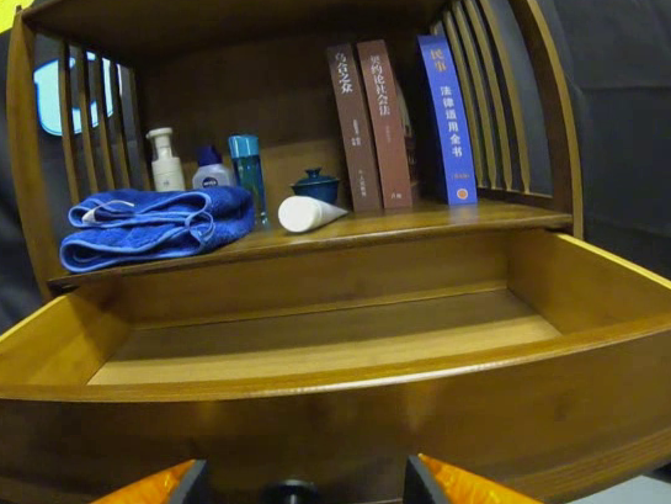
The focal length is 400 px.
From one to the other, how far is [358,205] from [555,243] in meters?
0.27

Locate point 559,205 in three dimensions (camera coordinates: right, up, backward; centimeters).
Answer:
(22.8, 6.2, -36.6)

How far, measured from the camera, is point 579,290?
0.31m

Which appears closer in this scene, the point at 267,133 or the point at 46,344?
the point at 46,344

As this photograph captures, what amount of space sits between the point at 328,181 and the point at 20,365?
0.46 metres

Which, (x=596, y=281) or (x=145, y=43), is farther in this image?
(x=145, y=43)

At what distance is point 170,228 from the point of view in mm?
350

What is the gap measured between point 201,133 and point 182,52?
191 millimetres

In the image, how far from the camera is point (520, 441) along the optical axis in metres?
0.14

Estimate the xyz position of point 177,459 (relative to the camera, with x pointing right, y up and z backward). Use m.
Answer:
(-0.062, -0.092, -0.130)

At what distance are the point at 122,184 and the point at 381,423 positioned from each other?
57.8cm

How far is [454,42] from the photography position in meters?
0.51

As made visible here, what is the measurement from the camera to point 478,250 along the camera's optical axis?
0.47 m

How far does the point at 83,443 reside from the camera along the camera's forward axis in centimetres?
12.8

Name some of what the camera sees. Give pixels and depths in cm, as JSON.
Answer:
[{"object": "open drawer", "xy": [331, 413], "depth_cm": 12.9}]

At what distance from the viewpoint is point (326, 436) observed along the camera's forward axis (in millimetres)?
131

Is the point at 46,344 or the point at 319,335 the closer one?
the point at 46,344

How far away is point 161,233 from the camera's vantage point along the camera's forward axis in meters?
0.34
